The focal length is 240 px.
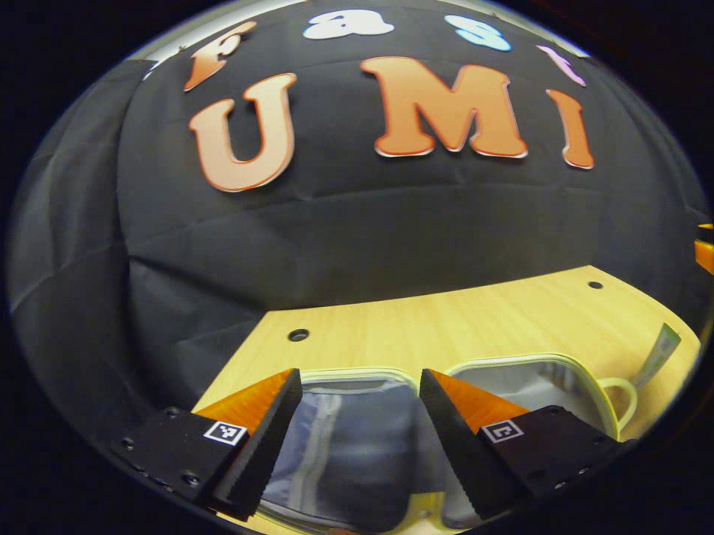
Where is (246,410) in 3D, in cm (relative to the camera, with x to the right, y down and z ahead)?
(-5.1, 7.4, 8.2)

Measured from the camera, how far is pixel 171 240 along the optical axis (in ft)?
1.78

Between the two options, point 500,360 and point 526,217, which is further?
point 526,217

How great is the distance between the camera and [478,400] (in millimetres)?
88

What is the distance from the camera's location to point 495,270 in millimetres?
613

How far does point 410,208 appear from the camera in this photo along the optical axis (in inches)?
21.01

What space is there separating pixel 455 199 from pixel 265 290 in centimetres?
57.7

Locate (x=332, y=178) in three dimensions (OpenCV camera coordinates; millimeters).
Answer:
(-56, -228, 503)

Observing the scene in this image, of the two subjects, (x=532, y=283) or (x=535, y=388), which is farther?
(x=532, y=283)

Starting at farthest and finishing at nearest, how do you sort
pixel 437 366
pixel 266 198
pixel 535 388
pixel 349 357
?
pixel 266 198 > pixel 349 357 > pixel 437 366 > pixel 535 388

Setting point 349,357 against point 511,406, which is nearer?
point 511,406

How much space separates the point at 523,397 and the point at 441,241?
1.472 feet

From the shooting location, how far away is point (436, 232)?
562mm

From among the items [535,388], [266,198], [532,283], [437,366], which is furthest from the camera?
[532,283]

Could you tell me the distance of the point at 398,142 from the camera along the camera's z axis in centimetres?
45.1

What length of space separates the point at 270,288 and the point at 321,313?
0.17 metres

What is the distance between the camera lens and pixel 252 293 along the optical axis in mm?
650

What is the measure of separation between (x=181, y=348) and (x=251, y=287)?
1.180 ft

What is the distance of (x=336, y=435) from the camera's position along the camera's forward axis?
0.23 metres

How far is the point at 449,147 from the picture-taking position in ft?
1.48

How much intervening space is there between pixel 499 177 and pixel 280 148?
0.53 meters

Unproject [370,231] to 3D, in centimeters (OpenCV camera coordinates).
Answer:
(3.3, -9.9, 56.5)

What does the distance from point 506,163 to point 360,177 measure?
38.2cm
